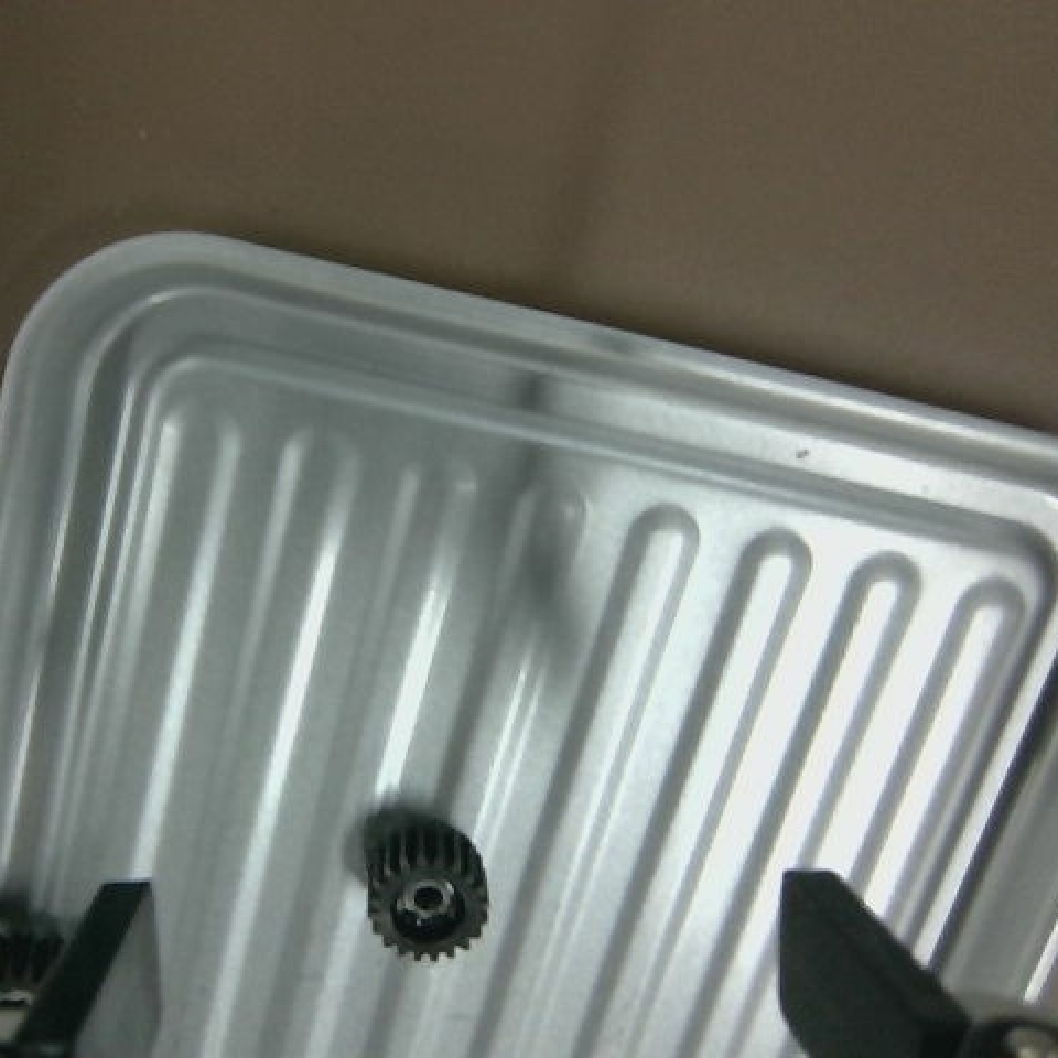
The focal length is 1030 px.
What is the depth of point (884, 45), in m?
0.16
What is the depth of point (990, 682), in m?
0.18
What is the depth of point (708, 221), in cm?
16.5
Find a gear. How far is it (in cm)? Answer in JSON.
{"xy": [428, 891], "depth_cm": 18.3}
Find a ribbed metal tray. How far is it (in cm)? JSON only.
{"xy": [344, 541], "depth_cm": 17.5}
